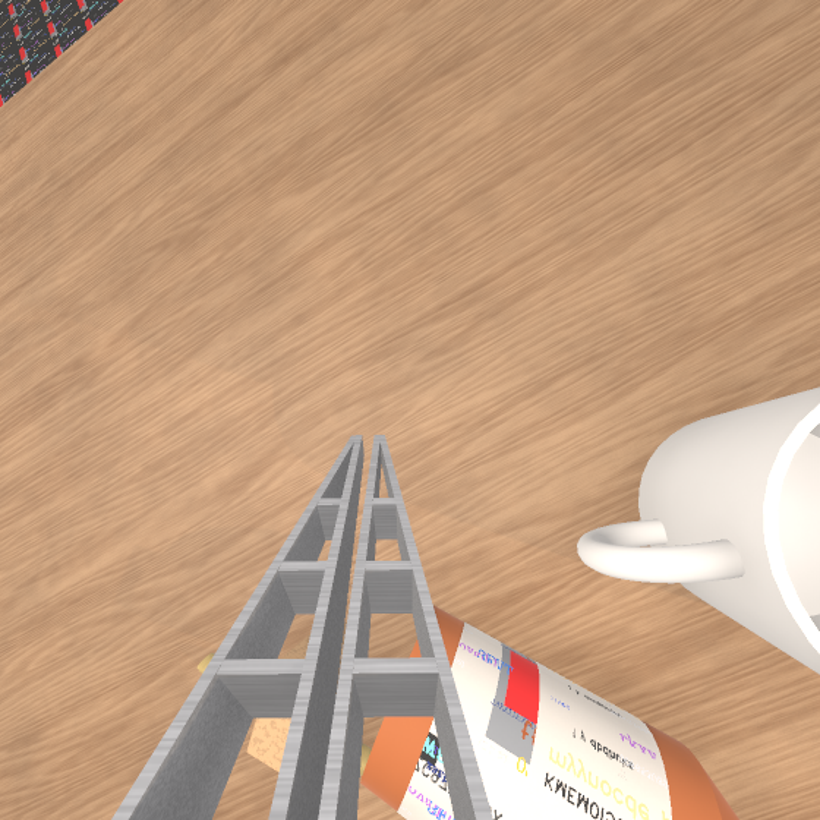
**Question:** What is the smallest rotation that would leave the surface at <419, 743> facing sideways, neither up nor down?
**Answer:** 78 deg

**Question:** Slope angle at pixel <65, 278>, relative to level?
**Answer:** 0 deg

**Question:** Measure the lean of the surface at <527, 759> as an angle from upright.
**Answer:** 56 deg

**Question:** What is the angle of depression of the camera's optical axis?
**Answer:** 72 deg

